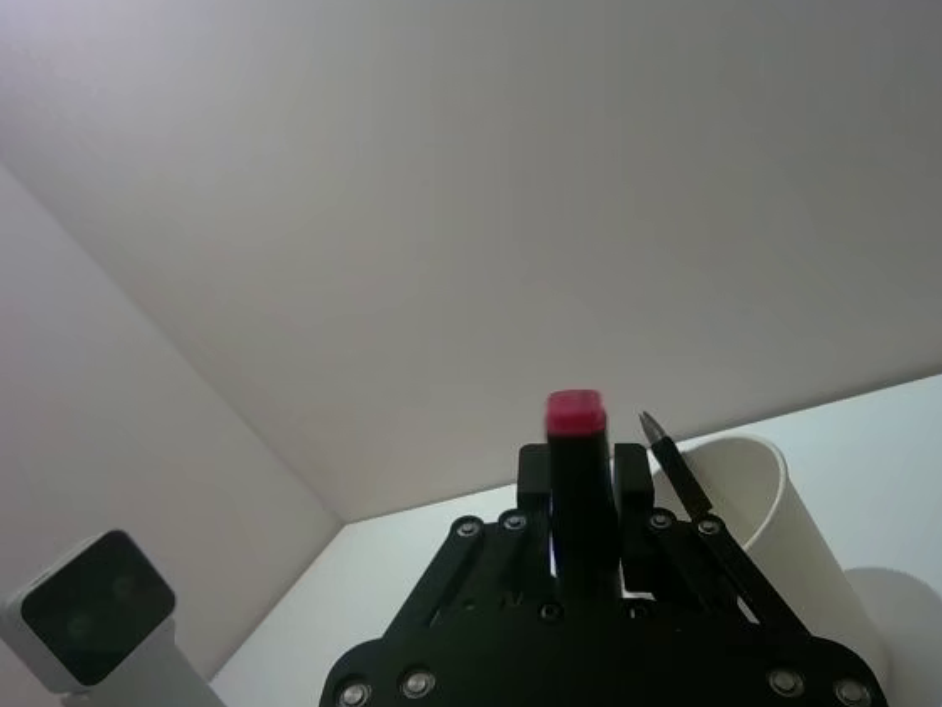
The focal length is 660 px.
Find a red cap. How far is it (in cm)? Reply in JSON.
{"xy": [573, 413], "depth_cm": 14.7}
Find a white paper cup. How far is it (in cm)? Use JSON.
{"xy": [741, 472], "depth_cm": 30.7}
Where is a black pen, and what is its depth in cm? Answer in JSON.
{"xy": [674, 457], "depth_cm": 31.4}
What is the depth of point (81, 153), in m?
0.758
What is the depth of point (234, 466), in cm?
92.8
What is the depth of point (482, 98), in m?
0.472
